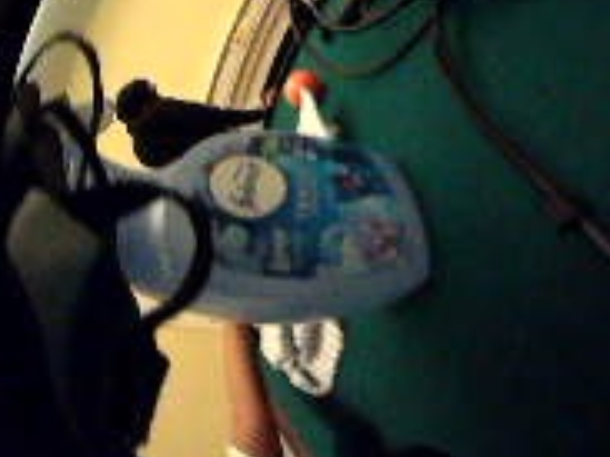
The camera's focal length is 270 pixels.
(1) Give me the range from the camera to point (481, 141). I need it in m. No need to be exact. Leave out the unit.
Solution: 0.10
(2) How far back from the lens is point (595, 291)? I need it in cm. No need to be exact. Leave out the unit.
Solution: 5
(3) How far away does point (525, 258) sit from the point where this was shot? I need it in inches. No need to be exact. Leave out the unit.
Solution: 3
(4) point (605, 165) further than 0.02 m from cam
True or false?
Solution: true
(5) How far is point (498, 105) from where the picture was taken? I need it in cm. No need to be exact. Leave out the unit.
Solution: 9
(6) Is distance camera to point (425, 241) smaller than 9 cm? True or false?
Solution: false
